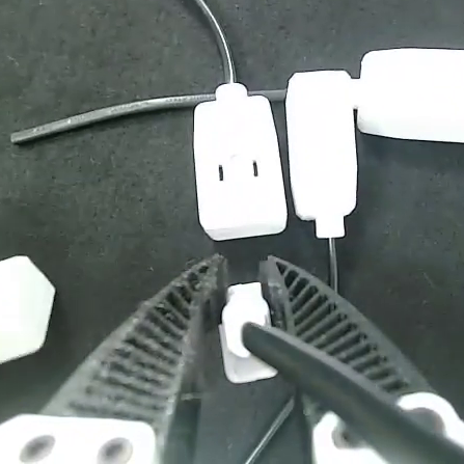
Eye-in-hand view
how wide the white block is, in inches? A rough figure will do. Tell me briefly. Looks like 1 inch.
how far away is the white block from the camera in this shot
(in inches) A rough figure will do. Tell me briefly. Looks like 6 inches.
Please estimate the real-world length of the white block, taking its longest visible dimension. (in inches) A rough figure will do. Tell me briefly. About 2 inches.
